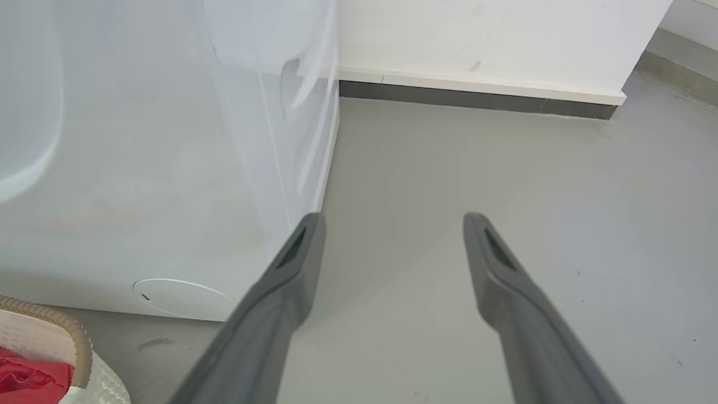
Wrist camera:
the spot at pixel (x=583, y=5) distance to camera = 66.6 centimetres
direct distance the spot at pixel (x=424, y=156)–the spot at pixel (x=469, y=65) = 25.5 centimetres
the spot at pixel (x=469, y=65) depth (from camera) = 78.2 centimetres
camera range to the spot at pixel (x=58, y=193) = 27.5 centimetres
